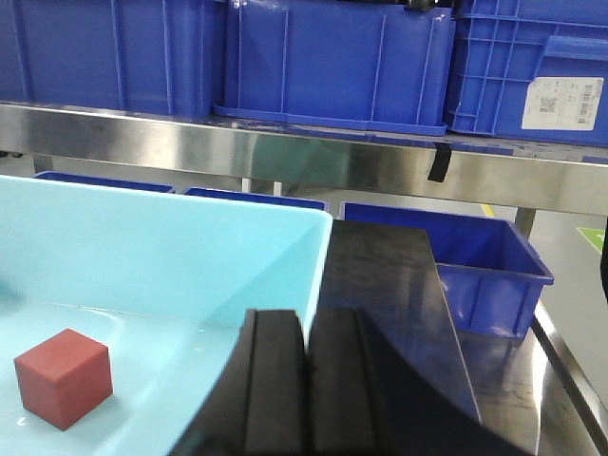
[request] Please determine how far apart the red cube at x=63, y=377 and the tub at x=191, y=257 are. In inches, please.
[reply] 4.5 inches.
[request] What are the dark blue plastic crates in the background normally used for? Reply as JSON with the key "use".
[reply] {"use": "storing and carrying items"}
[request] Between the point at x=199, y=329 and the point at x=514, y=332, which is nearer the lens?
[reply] The point at x=199, y=329.
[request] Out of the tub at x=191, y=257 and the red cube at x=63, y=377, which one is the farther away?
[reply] The tub.
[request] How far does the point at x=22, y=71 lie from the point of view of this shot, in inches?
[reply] 24.3 inches.
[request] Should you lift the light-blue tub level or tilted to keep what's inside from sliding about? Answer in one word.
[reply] Level
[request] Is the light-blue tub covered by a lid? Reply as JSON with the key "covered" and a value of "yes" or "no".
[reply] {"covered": "no"}
